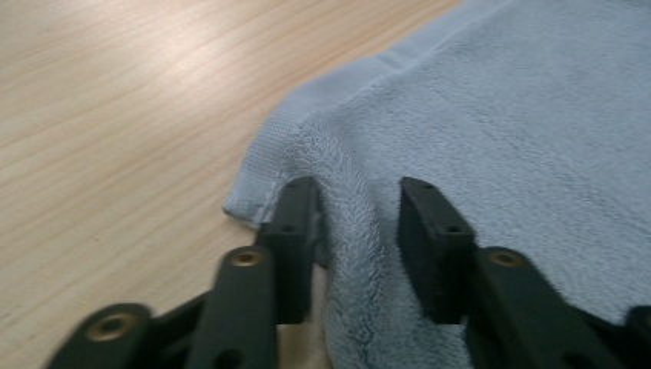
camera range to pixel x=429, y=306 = 7.7 cm.
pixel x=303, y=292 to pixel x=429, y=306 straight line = 2.9 cm.
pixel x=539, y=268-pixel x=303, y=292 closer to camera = Pixel x=303, y=292.
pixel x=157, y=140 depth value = 13.3 cm.
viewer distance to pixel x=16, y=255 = 10.8 cm.
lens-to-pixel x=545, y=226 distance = 10.5 cm.
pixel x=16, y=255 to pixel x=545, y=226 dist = 17.1 cm.
